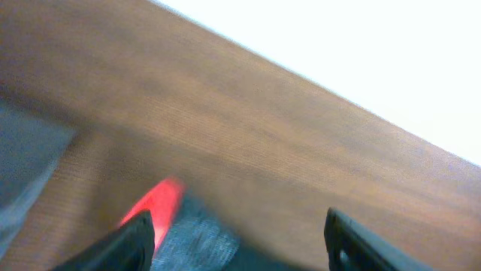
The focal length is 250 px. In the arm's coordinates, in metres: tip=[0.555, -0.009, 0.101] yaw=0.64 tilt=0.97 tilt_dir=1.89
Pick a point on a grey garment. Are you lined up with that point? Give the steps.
Grey garment: at (35, 139)
Spot straight below the gripper: (178, 236)
Error right in the image ≈ -0.101 m
Error up in the image ≈ 0.052 m
Image right, in the arm's axes = (cos(yaw), sin(yaw)) = (cos(0.64), sin(0.64)) = (0.802, 0.597)
Image up, in the arm's axes = (-sin(yaw), cos(yaw)) = (-0.597, 0.802)
Move = error right · image right + error up · image up = -0.101 · (0.802, 0.597) + 0.052 · (-0.597, 0.802) = (-0.112, -0.019) m
Target = tip + move = (0.555, -0.009) + (-0.112, -0.019) = (0.443, -0.028) m
Length of the move = √((-0.112)² + (-0.019)²) = 0.114 m
Lined up (within 0.02 m)? 0.114 ≥ 0.02, so no
